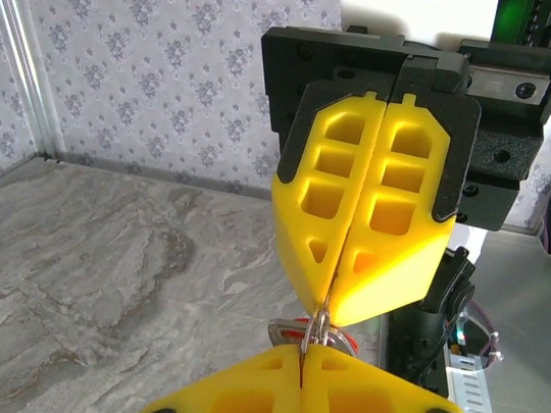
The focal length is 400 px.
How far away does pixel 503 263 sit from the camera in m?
0.645

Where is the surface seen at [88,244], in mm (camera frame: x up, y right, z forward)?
(-58, -288, 624)

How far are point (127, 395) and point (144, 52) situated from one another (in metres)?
0.591

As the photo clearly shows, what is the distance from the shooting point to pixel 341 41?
13.5 cm

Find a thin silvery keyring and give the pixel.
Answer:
[318,328]

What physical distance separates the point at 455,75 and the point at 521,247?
697 mm

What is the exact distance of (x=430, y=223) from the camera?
0.100 metres

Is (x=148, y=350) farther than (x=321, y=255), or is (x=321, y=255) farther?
(x=148, y=350)

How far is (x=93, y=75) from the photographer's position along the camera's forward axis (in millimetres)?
802

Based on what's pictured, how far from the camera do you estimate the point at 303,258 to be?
102mm

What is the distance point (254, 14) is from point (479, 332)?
59.8 cm

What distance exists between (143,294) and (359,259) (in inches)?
19.60

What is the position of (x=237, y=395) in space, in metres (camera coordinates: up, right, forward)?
(-0.034, -0.007, 0.070)

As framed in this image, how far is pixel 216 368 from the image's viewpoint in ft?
1.496

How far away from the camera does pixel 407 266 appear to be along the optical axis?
100 millimetres

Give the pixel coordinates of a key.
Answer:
(291, 330)

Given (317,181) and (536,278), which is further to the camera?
(536,278)

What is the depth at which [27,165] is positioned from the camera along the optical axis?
814mm

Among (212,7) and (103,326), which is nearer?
(103,326)
